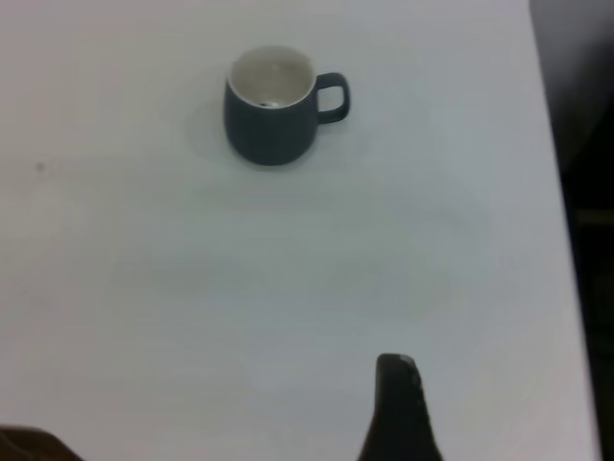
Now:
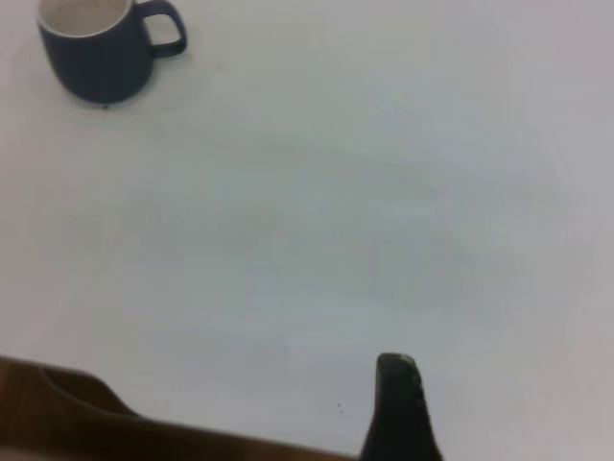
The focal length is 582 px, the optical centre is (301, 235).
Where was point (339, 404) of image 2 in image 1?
[292, 434]
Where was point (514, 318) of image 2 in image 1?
[450, 333]
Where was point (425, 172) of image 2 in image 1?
[357, 202]
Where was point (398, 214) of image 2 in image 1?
[335, 244]
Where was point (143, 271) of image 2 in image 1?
[89, 322]
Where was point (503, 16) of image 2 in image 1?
[417, 51]
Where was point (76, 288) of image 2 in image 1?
[22, 345]
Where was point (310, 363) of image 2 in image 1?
[261, 396]
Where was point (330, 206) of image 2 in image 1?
[270, 241]
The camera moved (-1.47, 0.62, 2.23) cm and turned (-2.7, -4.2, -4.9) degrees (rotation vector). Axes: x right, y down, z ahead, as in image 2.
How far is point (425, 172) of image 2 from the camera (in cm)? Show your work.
Same point in image 1: (357, 202)
Lens distortion: small
With the camera's turn undone = (357, 202) rotated by (2.7, 4.2, 4.9) degrees = (405, 181)
Parallax in x = 405 - 425 = -20 px
Pixels from centre = 405 - 301 = 104 px
Depth = (focal length × move right - pixels from centre × move ahead) / parallax = (582 × (-1.47) - 104 × 2.23) / (-20) = (-855.54 - 231.92) / (-20) = -1087.46 / (-20) = 54.4 cm
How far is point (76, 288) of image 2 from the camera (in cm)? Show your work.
Same point in image 1: (22, 345)
Lens distortion: small
With the camera's turn undone = (22, 345) rotated by (2.7, 4.2, 4.9) degrees = (68, 292)
Parallax in x = 68 - 76 = -8 px, too small to triangulate
Estimated depth ≈ 49.3 cm
